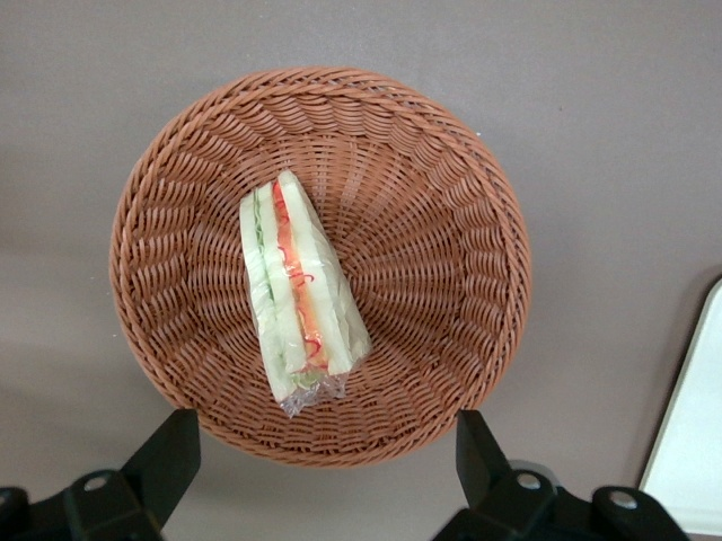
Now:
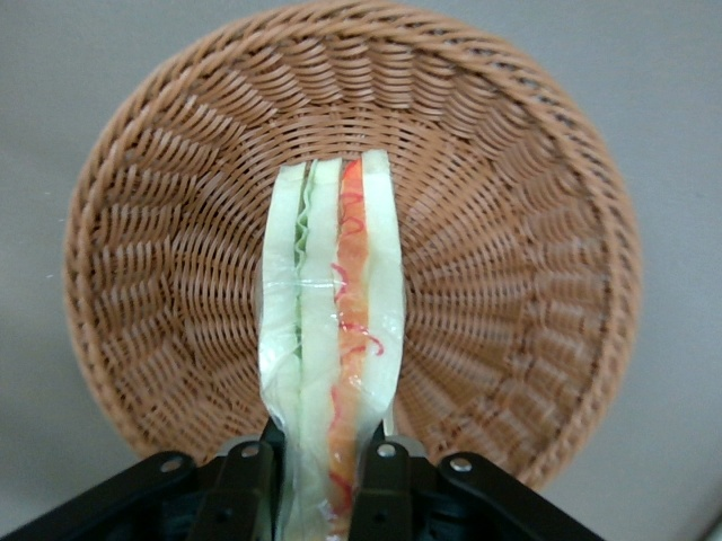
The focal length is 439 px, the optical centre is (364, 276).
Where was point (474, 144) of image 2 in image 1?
[369, 137]
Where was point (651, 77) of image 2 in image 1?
[485, 36]
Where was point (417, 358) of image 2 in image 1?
[389, 306]
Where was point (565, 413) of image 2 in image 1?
[502, 308]
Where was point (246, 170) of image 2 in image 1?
[217, 213]
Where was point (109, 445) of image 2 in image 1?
hidden
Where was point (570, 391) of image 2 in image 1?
[500, 291]
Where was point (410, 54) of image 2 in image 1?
[291, 98]
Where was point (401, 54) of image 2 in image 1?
[286, 100]
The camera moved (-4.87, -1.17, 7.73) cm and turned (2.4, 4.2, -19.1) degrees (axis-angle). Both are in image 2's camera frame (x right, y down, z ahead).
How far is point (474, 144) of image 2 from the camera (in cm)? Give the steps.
Match in image 1: (369, 137)
Lens distortion: small
Without the rotation = (369, 137) rotated by (-2.4, -4.2, 19.1) degrees = (379, 161)
Shift in x = 379 - 474 = -95 px
Pixels from centre = 379 - 364 = 15 px
Depth = (focal length * move right - pixels from centre * move ahead) / shift = (439 * (-4.87) - 15 * 7.73) / (-95) = (-2137.93 - 115.95) / (-95) = -2253.88 / (-95) = 23.7 cm
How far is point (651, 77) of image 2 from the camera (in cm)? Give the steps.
Match in image 1: (485, 36)
Lens distortion: small
Without the rotation = (485, 36) rotated by (-2.4, -4.2, 19.1) degrees = (515, 109)
Shift in x = 515 - 651 = -136 px
Pixels from centre = 515 - 364 = 151 px
Depth = (focal length * move right - pixels from centre * move ahead) / shift = (439 * (-4.87) - 151 * 7.73) / (-136) = (-2137.93 - 1167.23) / (-136) = -3305.16 / (-136) = 24.3 cm
